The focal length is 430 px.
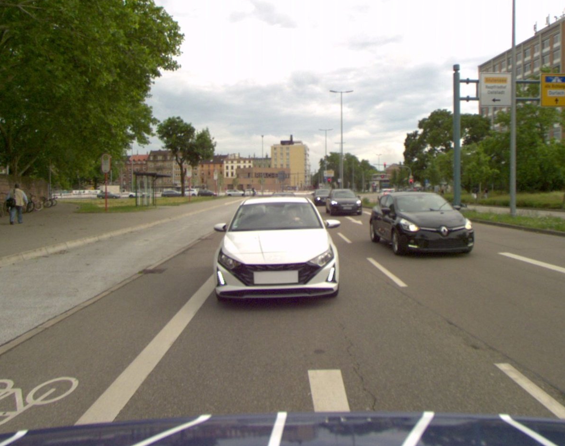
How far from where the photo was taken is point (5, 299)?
7.20 meters

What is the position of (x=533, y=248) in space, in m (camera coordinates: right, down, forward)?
(6.37, 0.63, 11.06)

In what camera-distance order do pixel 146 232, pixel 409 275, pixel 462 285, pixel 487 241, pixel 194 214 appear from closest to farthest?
pixel 462 285, pixel 409 275, pixel 487 241, pixel 146 232, pixel 194 214

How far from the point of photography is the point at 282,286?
547 cm

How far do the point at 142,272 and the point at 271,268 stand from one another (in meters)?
4.93

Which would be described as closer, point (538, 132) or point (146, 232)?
point (146, 232)

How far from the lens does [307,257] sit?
5.82m

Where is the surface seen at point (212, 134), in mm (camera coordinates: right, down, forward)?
(-9781, -12425, 59725)

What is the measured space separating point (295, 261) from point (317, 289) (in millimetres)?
457

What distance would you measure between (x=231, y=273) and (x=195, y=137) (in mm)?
55013

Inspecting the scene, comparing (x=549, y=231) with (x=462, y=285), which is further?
(x=549, y=231)

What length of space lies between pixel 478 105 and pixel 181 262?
18.2m

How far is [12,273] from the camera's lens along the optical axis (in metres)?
9.20

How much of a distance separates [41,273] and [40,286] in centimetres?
131

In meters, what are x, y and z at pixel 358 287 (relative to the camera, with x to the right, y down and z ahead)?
(1.30, 1.09, 7.49)

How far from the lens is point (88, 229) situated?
1658 centimetres

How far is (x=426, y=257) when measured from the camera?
1026cm

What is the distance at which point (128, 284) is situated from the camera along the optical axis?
8.36 metres

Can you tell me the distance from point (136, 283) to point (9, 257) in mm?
3853

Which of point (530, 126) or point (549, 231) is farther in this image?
point (530, 126)

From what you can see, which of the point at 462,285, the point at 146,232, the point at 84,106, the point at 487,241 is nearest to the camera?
the point at 462,285

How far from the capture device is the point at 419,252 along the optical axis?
9.57 m

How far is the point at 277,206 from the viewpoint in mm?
7530
